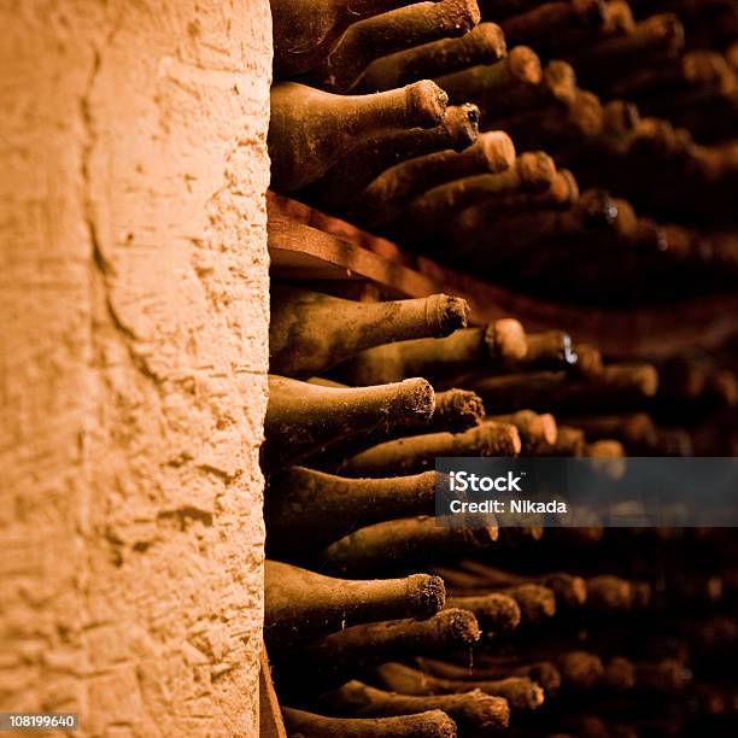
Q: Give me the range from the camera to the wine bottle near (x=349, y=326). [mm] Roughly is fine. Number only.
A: 1196
